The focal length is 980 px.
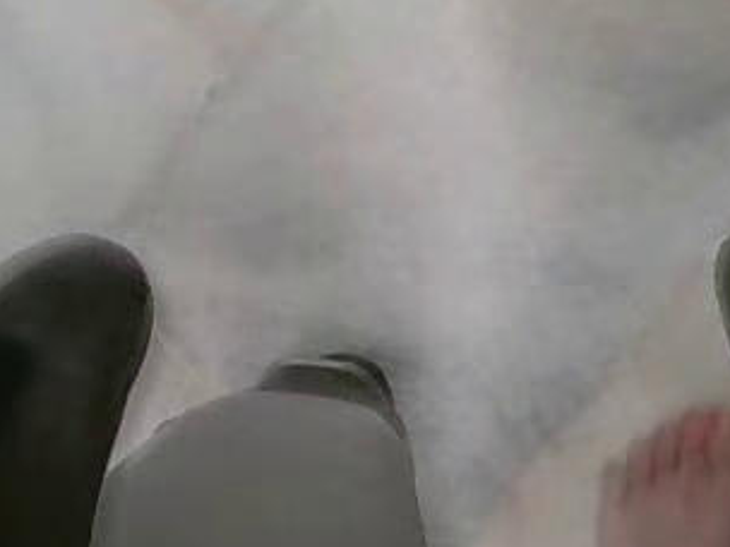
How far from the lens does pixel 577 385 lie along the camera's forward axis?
0.63m

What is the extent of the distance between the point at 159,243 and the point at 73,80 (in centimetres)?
12.0

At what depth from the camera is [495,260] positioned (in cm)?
62.8

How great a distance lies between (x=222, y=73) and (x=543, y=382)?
0.942 feet

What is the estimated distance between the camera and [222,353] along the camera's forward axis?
628 mm

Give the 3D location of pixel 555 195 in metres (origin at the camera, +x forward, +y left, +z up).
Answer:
(0.628, -0.121, 0.049)

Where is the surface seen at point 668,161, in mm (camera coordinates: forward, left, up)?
(627, -192, 70)

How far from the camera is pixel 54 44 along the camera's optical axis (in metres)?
0.63

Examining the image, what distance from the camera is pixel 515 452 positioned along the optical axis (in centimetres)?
62.6

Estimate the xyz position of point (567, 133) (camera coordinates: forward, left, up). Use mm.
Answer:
(628, -128, 89)

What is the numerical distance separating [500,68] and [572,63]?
0.149 ft

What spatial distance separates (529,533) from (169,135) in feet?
1.14

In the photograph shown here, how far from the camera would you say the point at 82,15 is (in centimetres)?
63.0

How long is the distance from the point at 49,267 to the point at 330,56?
559 millimetres

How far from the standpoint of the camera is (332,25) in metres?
0.63

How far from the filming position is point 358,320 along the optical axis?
629 mm

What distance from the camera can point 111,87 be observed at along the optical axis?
0.63 meters

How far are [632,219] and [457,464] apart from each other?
7.55 inches
